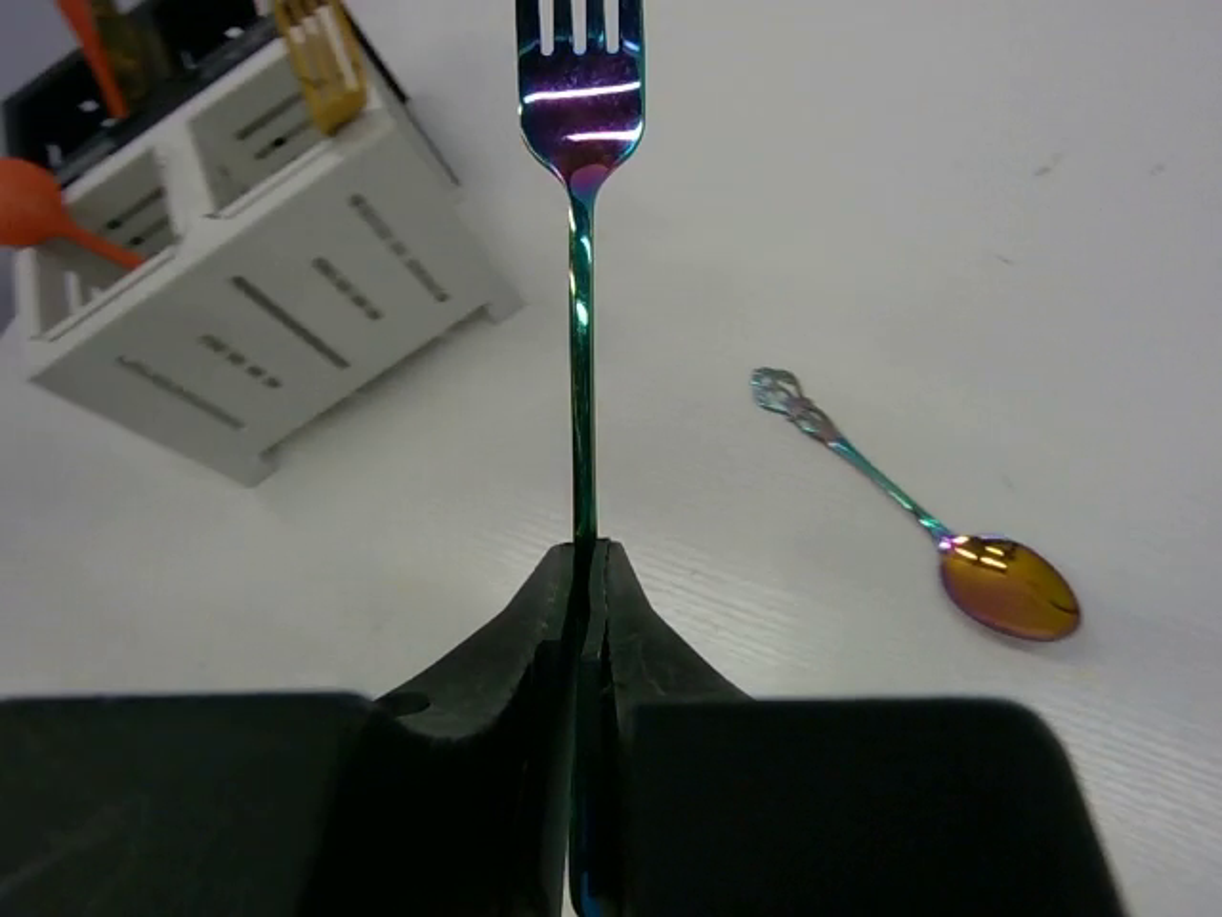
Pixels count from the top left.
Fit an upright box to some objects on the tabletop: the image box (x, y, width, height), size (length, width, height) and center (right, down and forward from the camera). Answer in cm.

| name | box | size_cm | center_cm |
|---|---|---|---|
| iridescent metal spoon | [752, 369, 329, 273] | [16.0, 3.1, 1.9] | [11.1, 1.3, 30.3] |

